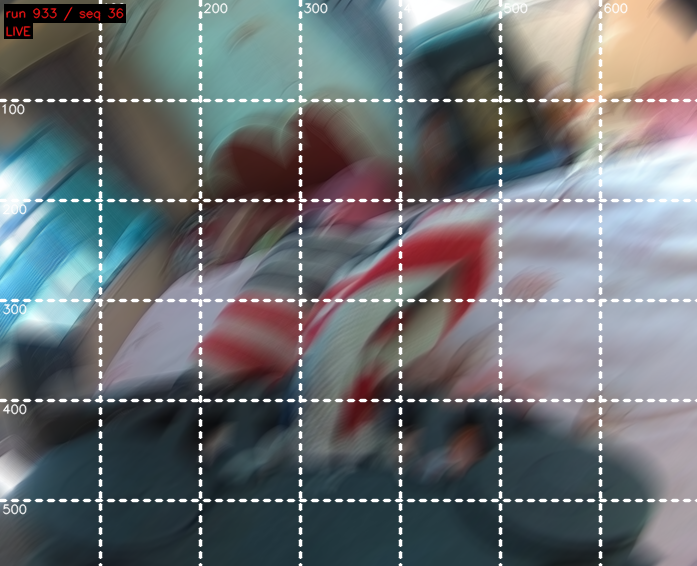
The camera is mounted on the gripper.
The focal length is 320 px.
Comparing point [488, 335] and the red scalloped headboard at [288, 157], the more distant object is the red scalloped headboard at [288, 157].
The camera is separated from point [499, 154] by 1.04 m.
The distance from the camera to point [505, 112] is 1.06 m.
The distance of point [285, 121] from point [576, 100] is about 1.45 m.
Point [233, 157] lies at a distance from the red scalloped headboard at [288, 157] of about 0.41 m.
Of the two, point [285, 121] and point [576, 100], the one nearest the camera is point [576, 100].
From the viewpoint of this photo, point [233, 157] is 1.87 m away.
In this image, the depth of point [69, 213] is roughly 2.58 m.
